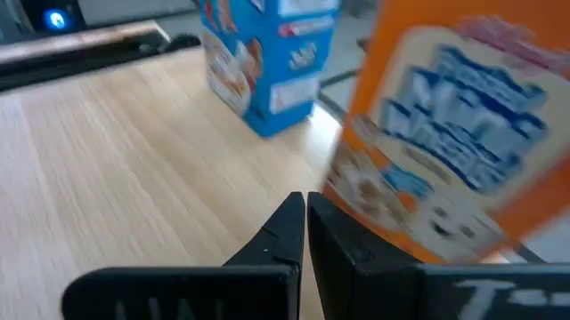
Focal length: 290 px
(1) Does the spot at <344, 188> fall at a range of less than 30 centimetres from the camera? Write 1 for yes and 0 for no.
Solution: 1
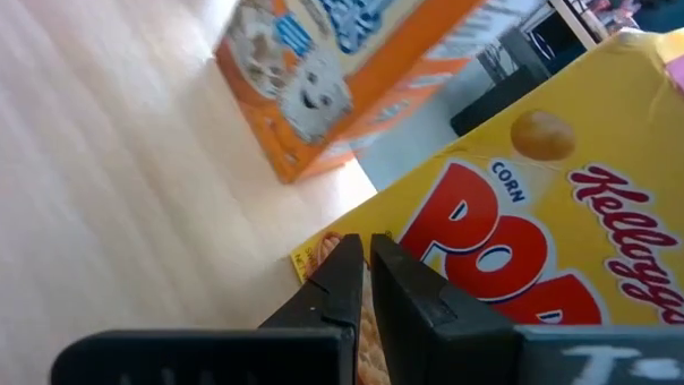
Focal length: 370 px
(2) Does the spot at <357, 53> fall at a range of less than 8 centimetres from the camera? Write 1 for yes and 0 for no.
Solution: 0
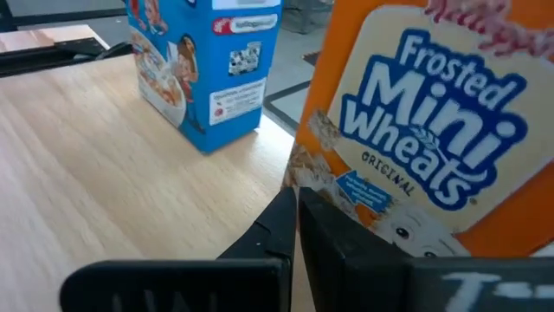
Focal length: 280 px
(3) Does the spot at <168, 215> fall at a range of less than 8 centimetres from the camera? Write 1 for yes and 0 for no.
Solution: 0
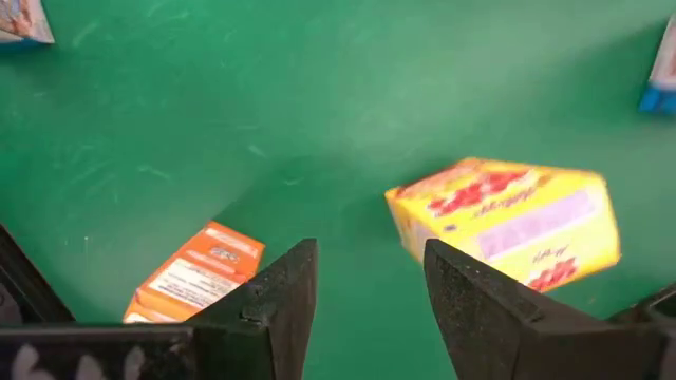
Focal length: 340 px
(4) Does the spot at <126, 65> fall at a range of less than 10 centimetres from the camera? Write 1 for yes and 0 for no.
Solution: 0
